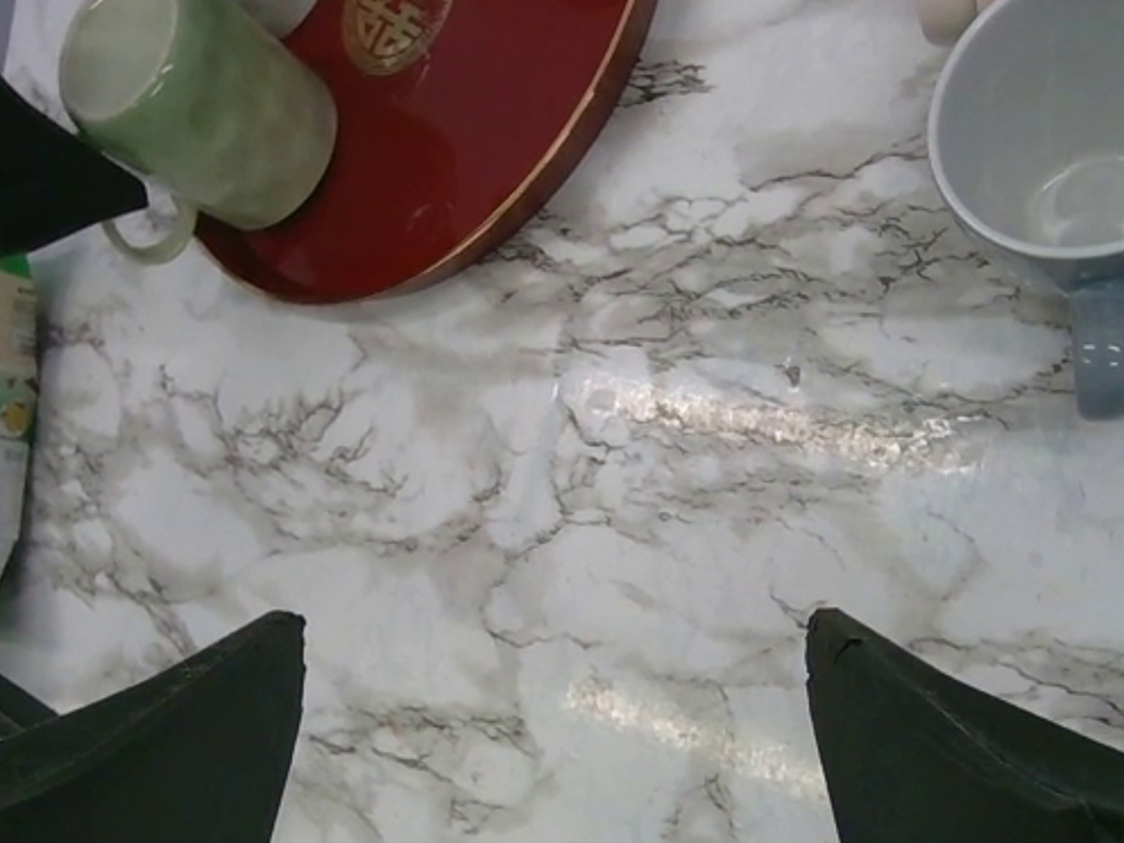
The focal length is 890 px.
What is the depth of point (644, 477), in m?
0.34
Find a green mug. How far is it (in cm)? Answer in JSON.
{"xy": [177, 84], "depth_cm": 36.5}
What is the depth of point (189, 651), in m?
0.47
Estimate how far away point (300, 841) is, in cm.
42.6
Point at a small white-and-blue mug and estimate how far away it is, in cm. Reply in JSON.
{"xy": [1109, 107], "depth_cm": 23.8}
